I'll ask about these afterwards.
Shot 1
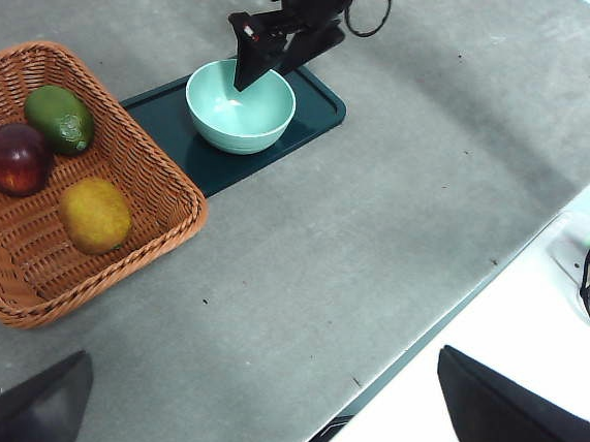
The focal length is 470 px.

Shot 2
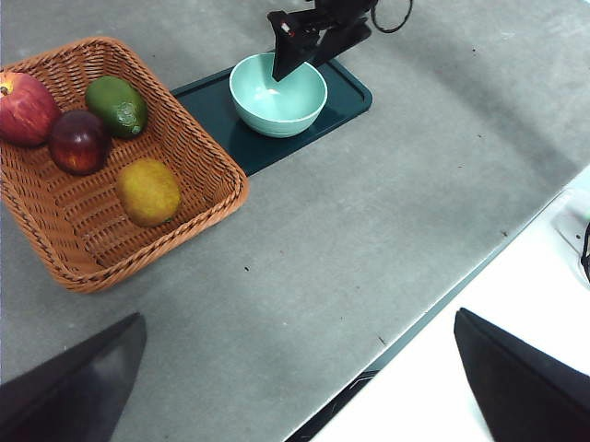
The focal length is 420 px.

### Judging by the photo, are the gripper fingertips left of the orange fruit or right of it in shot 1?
right

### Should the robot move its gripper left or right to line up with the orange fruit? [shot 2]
left

